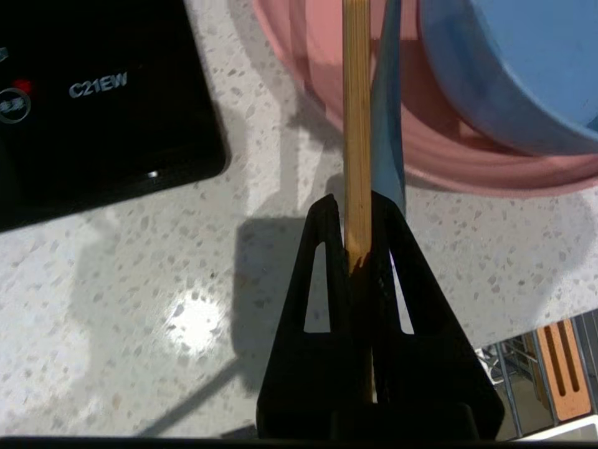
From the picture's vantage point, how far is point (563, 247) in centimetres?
17.0

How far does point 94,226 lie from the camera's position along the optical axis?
160 millimetres

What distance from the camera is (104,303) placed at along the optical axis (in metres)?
0.160

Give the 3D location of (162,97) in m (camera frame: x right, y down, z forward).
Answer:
(-0.052, -0.048, 0.155)

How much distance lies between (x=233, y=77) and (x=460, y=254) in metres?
0.118

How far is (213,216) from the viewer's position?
162 millimetres

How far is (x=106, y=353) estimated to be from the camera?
160mm

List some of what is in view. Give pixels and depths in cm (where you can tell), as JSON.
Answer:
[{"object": "single light wooden chopstick", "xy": [355, 125]}, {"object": "black appliance panel", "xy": [52, 106], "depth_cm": 15.2}, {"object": "flat round salmon-pink plate", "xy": [451, 156], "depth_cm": 15.8}, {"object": "small pale blue round bowl", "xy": [544, 68], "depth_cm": 15.7}]

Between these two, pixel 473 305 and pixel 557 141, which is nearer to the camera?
pixel 557 141

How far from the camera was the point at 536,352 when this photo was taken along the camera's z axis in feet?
1.555

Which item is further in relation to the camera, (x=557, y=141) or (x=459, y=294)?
(x=459, y=294)

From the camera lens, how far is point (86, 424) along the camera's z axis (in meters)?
0.159

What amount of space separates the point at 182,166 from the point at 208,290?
0.050 metres

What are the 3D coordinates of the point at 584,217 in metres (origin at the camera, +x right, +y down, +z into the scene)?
(0.125, -0.003, 0.171)

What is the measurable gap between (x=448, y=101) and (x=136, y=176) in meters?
0.126

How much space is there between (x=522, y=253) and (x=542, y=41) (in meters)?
0.087

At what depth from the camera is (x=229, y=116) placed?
163 mm
